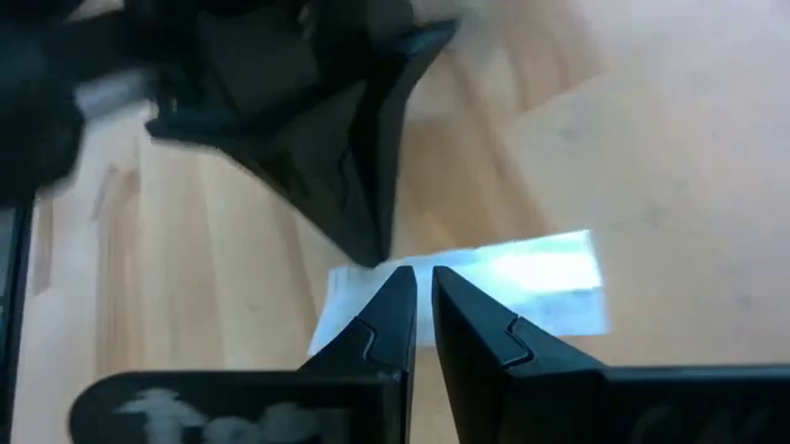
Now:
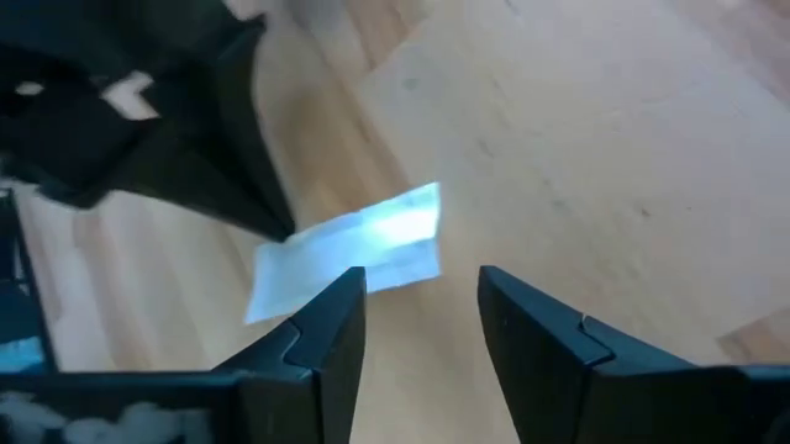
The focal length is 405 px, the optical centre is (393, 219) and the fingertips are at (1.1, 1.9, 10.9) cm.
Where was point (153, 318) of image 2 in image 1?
[168, 318]
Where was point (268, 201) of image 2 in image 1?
[380, 218]
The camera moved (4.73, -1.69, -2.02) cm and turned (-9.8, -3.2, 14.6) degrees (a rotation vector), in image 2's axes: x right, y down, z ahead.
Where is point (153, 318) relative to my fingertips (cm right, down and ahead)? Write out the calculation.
In image 1: (168, 318)
Lens distortion: small
Without the rotation = (168, 318) rotated by (9.8, 3.2, -14.6) degrees = (225, 293)
Parallax in x = 225 - 153 = 72 px
Pixels from centre = 225 - 393 = -168 px
Depth = (focal length * move right - pixels from centre * move ahead) / parallax = (405 * 4.73 - (-168) * (-2.02)) / 72 = (1915.65 - 339.36) / 72 = 1576.29 / 72 = 21.9 cm
Right of the camera = (x - centre x) * depth / focal length = (153 - 393) * 21.9 / 405 = -13.0 cm
Down from the camera = (y - centre y) * depth / focal length = (318 - 219) * 21.9 / 405 = 5.4 cm
From the fingertips = (right, down, depth) - fingertips = (-13.0, 5.4, 21.9) - (1.1, 1.9, 10.9) = (-14.1, 3.5, 11.0) cm
Between the fingers? no
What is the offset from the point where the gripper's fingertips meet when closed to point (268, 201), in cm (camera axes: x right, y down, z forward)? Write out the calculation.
In image 1: (380, 218)
Lens distortion: small
Without the rotation = (380, 218) rotated by (9.8, 3.2, -14.6) degrees = (394, 149)
Parallax in x = 394 - 268 = 126 px
Pixels from centre = 394 - 393 = 1 px
Depth = (focal length * move right - pixels from centre * move ahead) / parallax = (405 * 4.73 - 1 * (-2.02)) / 126 = (1915.65 - (-2.02)) / 126 = 1917.67 / 126 = 15.2 cm
Right of the camera = (x - centre x) * depth / focal length = (268 - 393) * 15.2 / 405 = -4.7 cm
Down from the camera = (y - centre y) * depth / focal length = (201 - 219) * 15.2 / 405 = -0.7 cm
From the fingertips = (right, down, depth) - fingertips = (-4.7, -0.7, 15.2) - (1.1, 1.9, 10.9) = (-5.8, -2.6, 4.3) cm
Between the fingers? no
